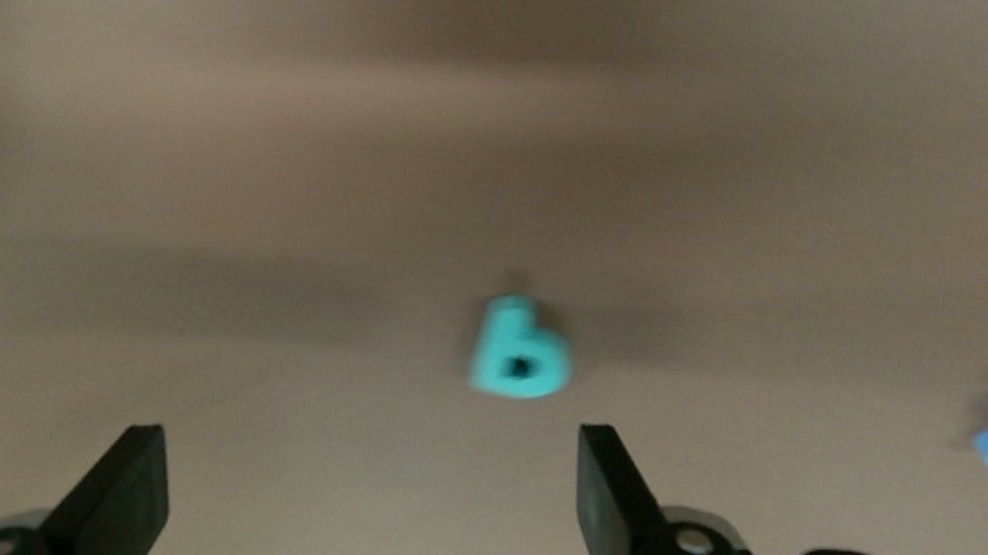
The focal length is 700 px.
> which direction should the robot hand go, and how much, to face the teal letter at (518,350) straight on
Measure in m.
0.040 m to the right, 0.007 m up.
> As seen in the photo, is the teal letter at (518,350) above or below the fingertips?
Above.
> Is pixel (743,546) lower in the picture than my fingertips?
Yes.
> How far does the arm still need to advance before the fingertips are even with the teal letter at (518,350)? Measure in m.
0.043 m.
